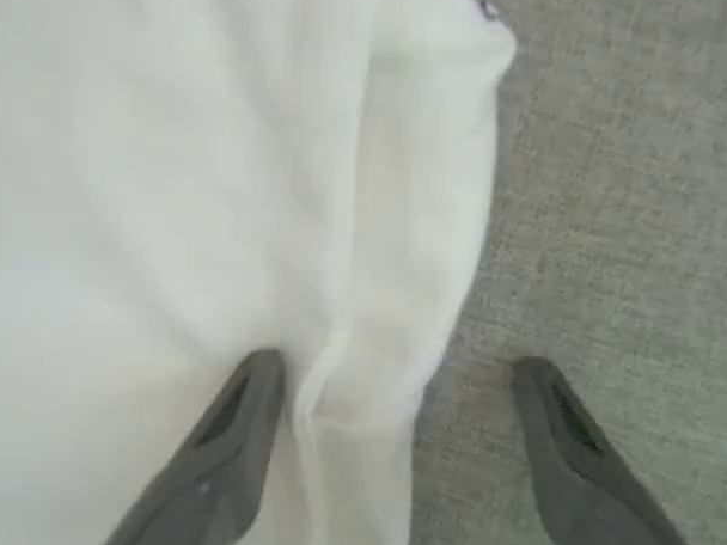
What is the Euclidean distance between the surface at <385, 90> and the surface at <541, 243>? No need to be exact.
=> 4 cm
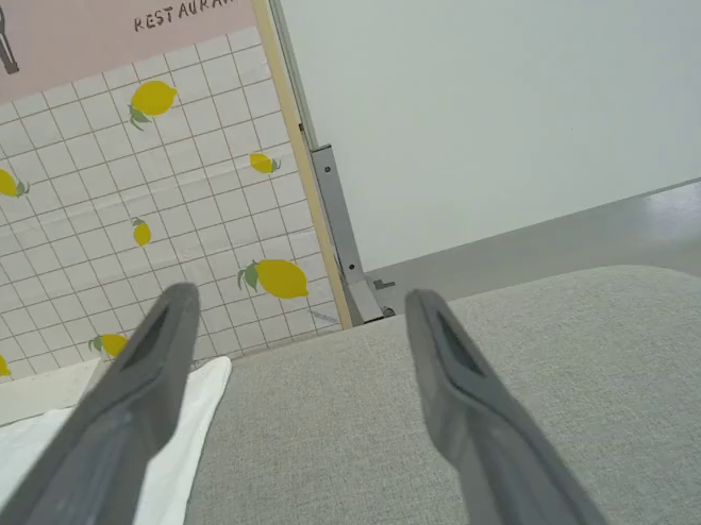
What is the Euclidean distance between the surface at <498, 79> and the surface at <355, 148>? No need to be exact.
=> 30 cm
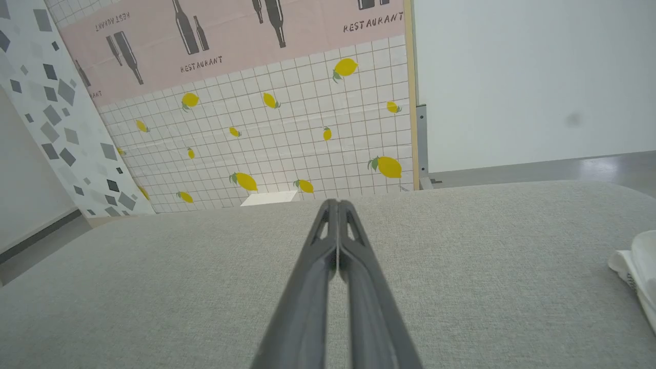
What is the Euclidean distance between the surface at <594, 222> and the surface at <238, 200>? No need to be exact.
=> 112 cm
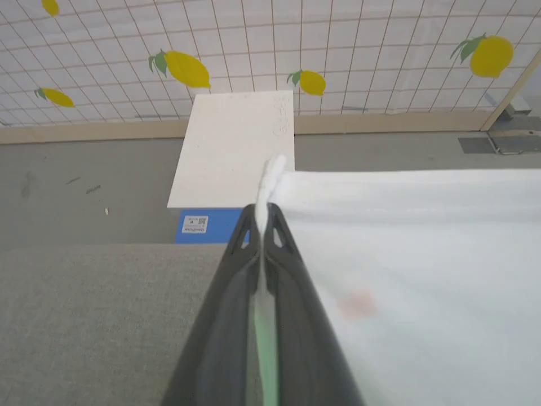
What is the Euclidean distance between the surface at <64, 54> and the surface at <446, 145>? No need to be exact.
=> 89 cm
